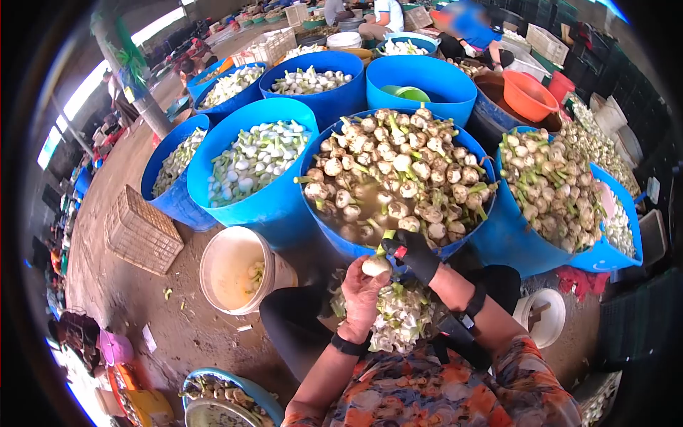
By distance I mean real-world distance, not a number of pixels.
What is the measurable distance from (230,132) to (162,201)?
45.1cm

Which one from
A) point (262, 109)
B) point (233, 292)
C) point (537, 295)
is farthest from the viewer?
point (262, 109)

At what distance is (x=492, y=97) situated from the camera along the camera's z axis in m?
0.869

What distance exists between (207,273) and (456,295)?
764 millimetres

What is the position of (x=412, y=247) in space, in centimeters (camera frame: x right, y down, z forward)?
(9.3, 5.0, 35.1)

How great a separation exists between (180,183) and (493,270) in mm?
1161

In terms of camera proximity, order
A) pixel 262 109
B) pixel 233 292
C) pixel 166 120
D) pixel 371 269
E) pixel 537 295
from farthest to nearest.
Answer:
pixel 166 120, pixel 262 109, pixel 233 292, pixel 537 295, pixel 371 269

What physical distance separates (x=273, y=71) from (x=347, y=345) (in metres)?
1.367

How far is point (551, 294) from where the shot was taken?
552 millimetres

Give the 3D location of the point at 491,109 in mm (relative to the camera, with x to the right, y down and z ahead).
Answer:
(608, -485, 755)

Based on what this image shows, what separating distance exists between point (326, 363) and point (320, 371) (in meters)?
0.019

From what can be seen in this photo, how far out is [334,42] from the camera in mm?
1349

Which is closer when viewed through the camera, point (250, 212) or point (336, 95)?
point (250, 212)

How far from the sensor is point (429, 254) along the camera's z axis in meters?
0.337

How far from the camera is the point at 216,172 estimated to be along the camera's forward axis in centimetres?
79.1

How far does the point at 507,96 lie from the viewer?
79.1 cm

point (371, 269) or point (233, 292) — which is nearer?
point (371, 269)

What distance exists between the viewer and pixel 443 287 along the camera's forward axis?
1.082ft

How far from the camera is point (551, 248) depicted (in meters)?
0.446

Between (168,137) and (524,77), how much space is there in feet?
6.851

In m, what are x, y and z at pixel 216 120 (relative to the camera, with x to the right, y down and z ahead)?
(-0.706, -0.488, 0.854)

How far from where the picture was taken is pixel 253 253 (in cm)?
84.6
